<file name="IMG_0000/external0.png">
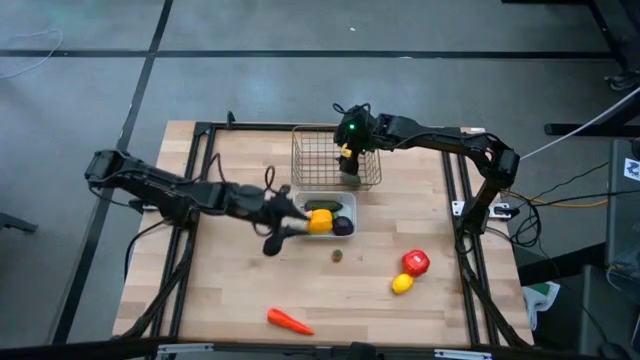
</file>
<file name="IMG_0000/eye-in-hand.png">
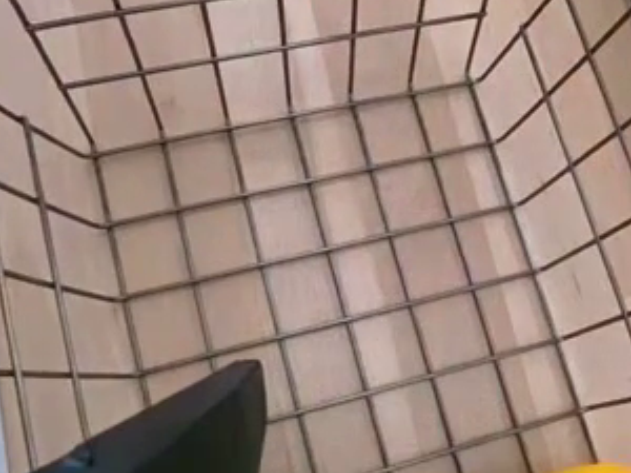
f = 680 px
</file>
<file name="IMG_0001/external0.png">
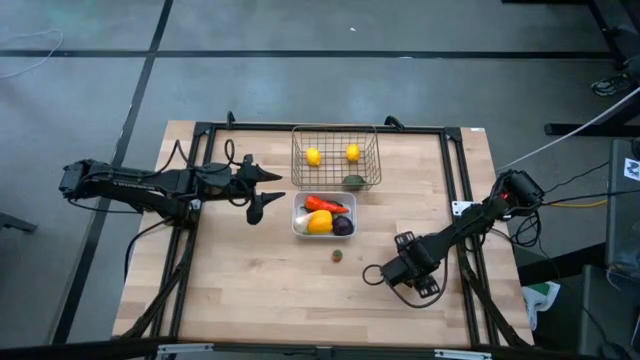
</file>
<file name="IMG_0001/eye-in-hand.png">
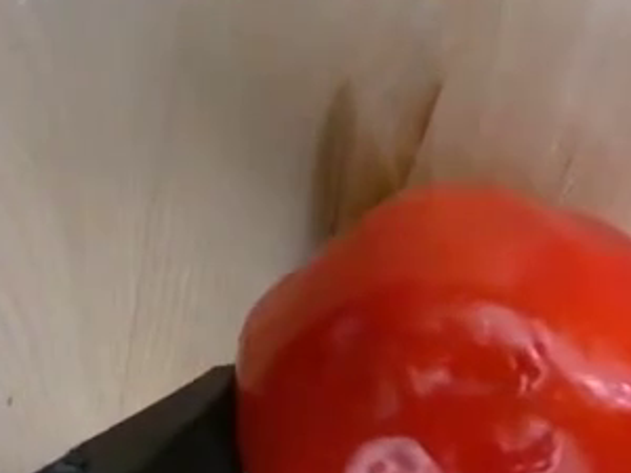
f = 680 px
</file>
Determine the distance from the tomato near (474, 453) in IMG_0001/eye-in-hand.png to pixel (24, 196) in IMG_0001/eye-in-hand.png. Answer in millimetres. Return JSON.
{"result_mm": 111}

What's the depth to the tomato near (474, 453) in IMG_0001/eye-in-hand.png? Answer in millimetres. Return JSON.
{"result_mm": 80}

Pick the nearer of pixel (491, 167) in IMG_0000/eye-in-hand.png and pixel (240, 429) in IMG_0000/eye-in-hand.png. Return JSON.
{"result": "pixel (240, 429) in IMG_0000/eye-in-hand.png"}

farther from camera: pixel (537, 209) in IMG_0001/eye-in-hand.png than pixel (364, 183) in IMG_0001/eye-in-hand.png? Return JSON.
{"result": false}

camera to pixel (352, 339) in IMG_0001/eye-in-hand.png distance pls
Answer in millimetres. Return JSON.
{"result_mm": 85}

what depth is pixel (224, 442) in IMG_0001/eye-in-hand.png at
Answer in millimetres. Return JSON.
{"result_mm": 92}

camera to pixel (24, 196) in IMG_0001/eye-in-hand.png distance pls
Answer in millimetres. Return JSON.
{"result_mm": 150}

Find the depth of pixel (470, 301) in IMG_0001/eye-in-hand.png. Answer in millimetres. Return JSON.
{"result_mm": 81}

